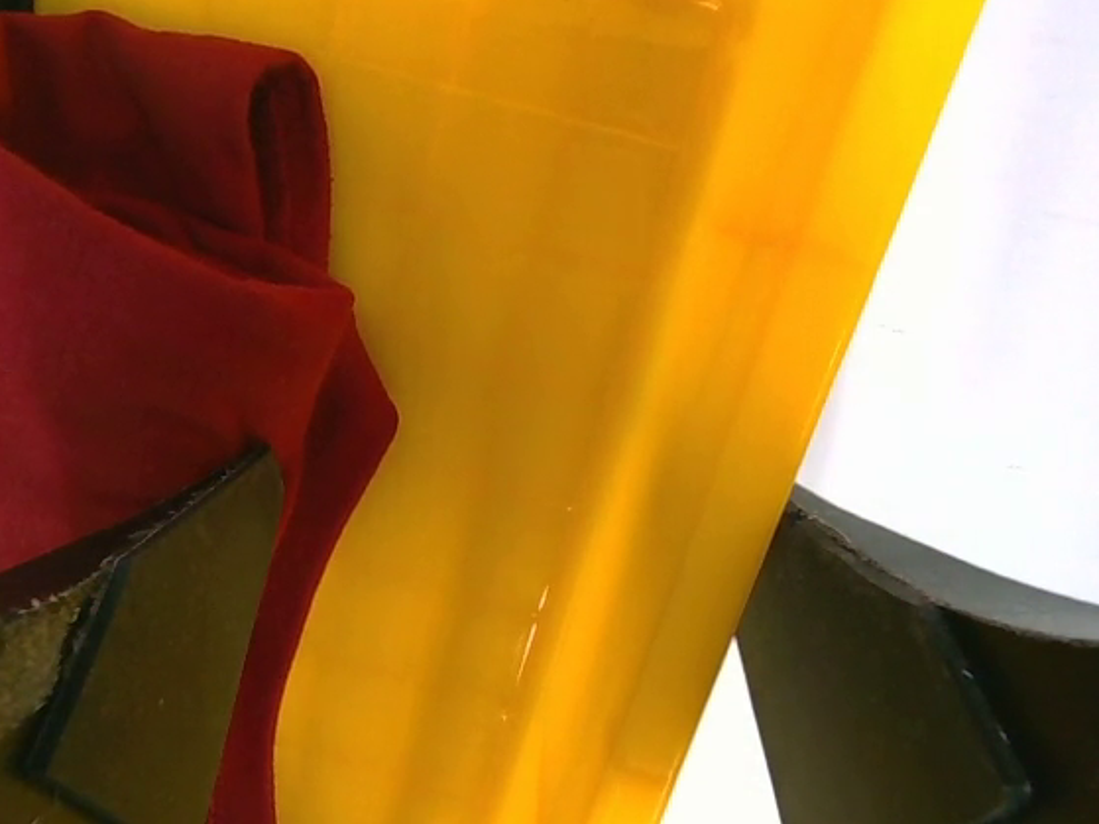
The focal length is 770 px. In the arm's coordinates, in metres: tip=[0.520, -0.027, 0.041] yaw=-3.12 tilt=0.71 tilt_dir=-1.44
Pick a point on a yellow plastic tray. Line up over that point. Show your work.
Yellow plastic tray: at (634, 124)
Going straight down, the gripper lands at: (493, 454)
Gap right in the picture ≈ 0.026 m
Gap up in the picture ≈ 0.064 m
Picture right, in the arm's axes = (cos(yaw), sin(yaw)) = (cos(-3.12), sin(-3.12)) = (-1.000, -0.022)
Picture up, in the arm's axes = (-sin(yaw), cos(yaw)) = (0.022, -1.000)
Move = gap right * picture right + gap up * picture up = 0.026 * (-1.000, -0.022) + 0.064 * (0.022, -1.000) = (-0.025, -0.065) m
Target = tip + move = (0.520, -0.027) + (-0.025, -0.065) = (0.495, -0.092) m
Length of the move = sqrt((-0.025)^2 + (-0.065)^2) = 0.070 m
Lined up already (within 0.02 m)? 0.070 >= 0.02, so no
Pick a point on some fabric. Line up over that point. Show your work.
Fabric: at (118, 311)
Going straight down, the gripper lands at: (493, 454)
Gap right in the picture ≈ -0.058 m
Gap up in the picture ≈ 0.032 m
Picture right, in the arm's axes = (cos(yaw), sin(yaw)) = (cos(-3.12), sin(-3.12)) = (-1.000, -0.022)
Picture up, in the arm's axes = (-sin(yaw), cos(yaw)) = (0.022, -1.000)
Move = gap right * picture right + gap up * picture up = -0.058 * (-1.000, -0.022) + 0.032 * (0.022, -1.000) = (0.059, -0.031) m
Target = tip + move = (0.520, -0.027) + (0.059, -0.031) = (0.579, -0.058) m
Length of the move = sqrt(0.059^2 + (-0.031)^2) = 0.067 m
Lined up already (within 0.02 m)? 0.067 >= 0.02, so no
